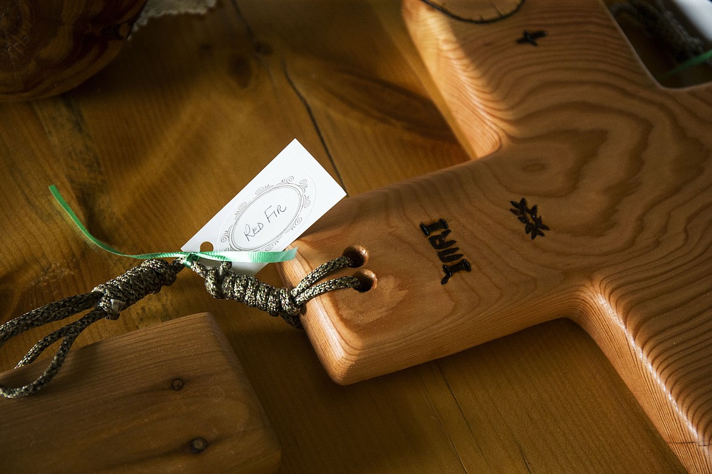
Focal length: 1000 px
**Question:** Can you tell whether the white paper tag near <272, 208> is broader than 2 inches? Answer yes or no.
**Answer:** no

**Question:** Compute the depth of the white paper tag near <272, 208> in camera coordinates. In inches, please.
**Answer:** 14.1 inches

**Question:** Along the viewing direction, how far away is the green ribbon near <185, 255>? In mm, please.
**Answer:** 359 millimetres

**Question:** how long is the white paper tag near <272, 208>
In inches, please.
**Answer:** 2.2 inches

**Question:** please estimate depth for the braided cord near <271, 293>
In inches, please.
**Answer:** 13.8 inches

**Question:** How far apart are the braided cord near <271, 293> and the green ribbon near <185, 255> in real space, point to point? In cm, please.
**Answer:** 3.5 centimetres

